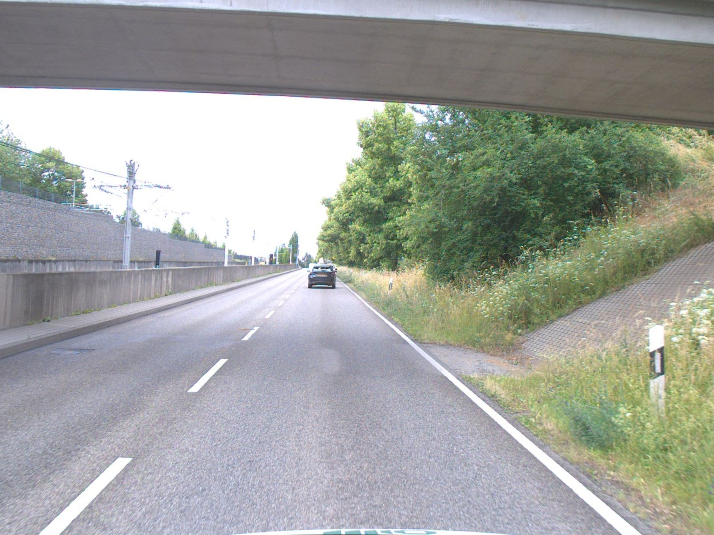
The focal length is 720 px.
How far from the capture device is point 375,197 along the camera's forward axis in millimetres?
40092

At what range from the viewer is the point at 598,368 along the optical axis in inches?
323

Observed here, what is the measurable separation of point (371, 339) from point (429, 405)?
6.85 metres

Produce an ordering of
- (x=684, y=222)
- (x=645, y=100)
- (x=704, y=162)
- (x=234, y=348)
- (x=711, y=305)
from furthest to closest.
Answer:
(x=704, y=162) → (x=684, y=222) → (x=645, y=100) → (x=234, y=348) → (x=711, y=305)

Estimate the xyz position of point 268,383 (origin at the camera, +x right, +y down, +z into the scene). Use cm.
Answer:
(-114, 143, 930)

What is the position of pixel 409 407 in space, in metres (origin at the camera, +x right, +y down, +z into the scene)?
(0.58, 1.47, 7.95)

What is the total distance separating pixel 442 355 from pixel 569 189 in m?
9.02

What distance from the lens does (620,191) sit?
2068 cm

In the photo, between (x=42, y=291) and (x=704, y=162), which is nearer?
(x=42, y=291)

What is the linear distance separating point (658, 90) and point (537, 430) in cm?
890

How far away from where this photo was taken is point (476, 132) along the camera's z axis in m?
22.9

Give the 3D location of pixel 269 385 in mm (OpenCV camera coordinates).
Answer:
(-1104, 1428, 9102)

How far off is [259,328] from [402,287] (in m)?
10.4

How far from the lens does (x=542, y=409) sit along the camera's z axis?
769cm

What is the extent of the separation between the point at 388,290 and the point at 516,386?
19.4 m

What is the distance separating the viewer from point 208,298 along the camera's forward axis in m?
30.8

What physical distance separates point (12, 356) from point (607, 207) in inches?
662

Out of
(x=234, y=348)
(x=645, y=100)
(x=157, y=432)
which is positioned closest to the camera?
(x=157, y=432)

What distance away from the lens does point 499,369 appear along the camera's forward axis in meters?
11.3

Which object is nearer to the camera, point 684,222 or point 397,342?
point 397,342

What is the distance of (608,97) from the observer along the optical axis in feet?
46.0

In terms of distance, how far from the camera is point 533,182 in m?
20.1
